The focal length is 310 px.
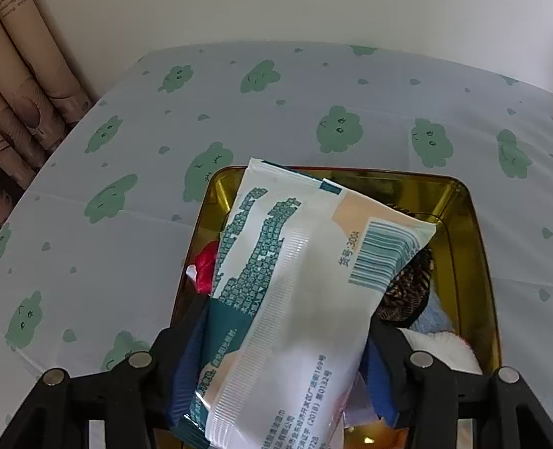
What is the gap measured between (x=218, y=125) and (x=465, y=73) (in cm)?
33.0

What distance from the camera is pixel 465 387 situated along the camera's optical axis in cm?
6.3

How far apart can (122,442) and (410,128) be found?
326 mm

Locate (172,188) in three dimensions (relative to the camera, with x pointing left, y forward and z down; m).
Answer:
(0.098, 0.279, -0.034)

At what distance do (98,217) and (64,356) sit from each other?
5.50 inches

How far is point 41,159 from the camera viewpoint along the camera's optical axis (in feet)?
1.856

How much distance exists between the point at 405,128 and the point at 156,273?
27.1cm

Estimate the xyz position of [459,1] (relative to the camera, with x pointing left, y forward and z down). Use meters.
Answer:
(-0.221, 0.250, -0.267)

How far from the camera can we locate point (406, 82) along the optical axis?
322mm

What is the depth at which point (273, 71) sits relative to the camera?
0.360 m

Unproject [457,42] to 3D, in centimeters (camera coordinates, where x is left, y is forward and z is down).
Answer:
(-23.4, 29.8, -23.4)

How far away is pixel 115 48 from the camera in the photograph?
48.1 centimetres

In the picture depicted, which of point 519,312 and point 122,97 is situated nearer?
point 519,312

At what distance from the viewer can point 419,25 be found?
0.303 metres

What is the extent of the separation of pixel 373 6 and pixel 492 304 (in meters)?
0.361

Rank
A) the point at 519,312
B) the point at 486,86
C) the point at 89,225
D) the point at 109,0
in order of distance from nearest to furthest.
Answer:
the point at 519,312 < the point at 89,225 < the point at 486,86 < the point at 109,0

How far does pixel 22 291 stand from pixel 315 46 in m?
0.469

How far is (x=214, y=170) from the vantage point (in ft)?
0.933

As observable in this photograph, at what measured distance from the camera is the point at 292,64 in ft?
1.191

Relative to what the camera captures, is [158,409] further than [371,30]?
No

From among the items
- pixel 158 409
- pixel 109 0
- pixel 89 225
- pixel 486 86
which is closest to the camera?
pixel 158 409

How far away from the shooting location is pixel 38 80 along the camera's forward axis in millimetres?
483

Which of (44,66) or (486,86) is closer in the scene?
(486,86)
